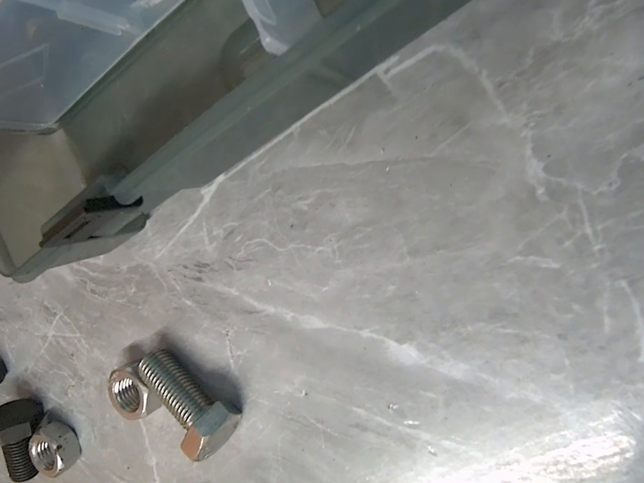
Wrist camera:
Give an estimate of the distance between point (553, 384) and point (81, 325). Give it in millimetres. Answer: 233
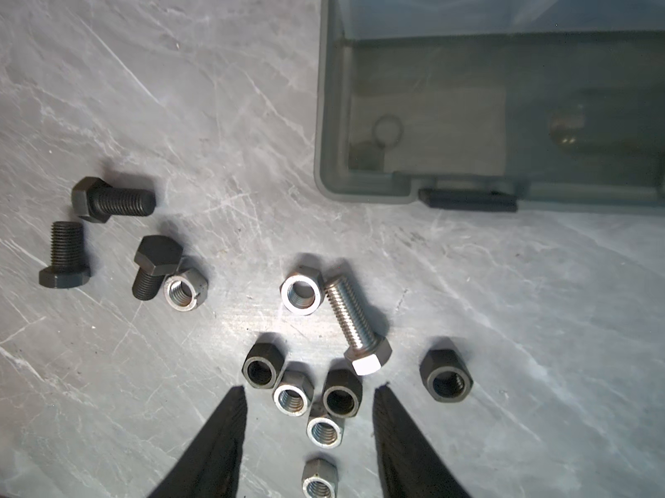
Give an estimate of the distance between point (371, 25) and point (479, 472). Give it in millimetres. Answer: 252
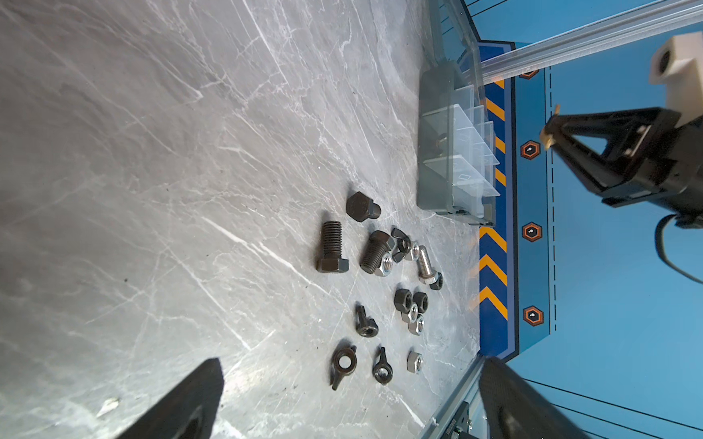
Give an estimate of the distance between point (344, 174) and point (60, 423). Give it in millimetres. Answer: 220
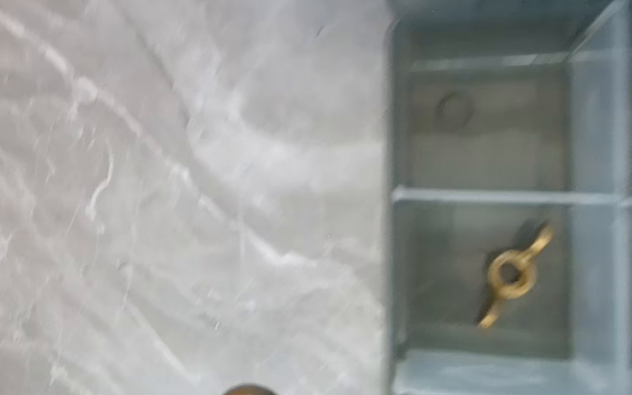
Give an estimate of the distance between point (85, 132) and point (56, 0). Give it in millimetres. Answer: 78
